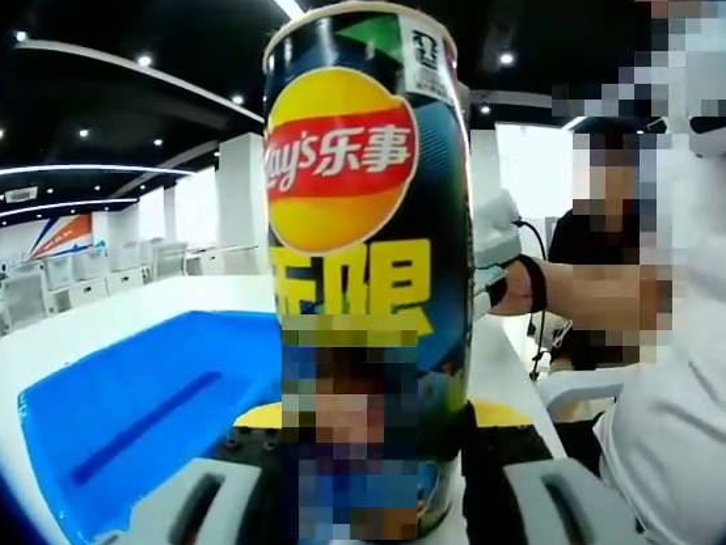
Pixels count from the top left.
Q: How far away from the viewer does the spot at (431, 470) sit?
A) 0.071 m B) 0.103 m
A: A
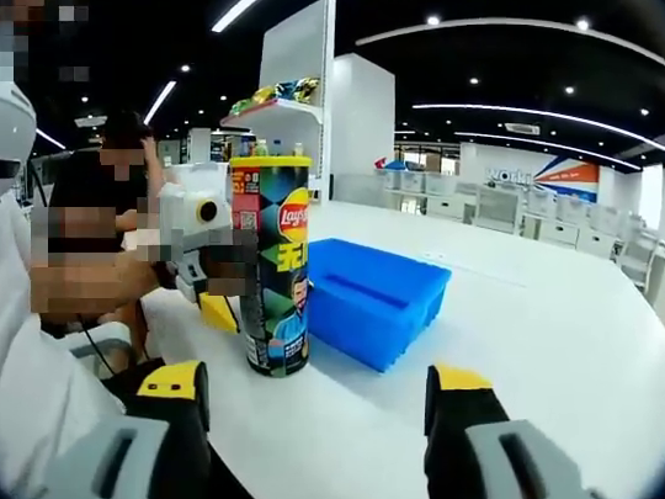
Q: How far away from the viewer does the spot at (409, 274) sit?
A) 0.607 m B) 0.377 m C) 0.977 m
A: B
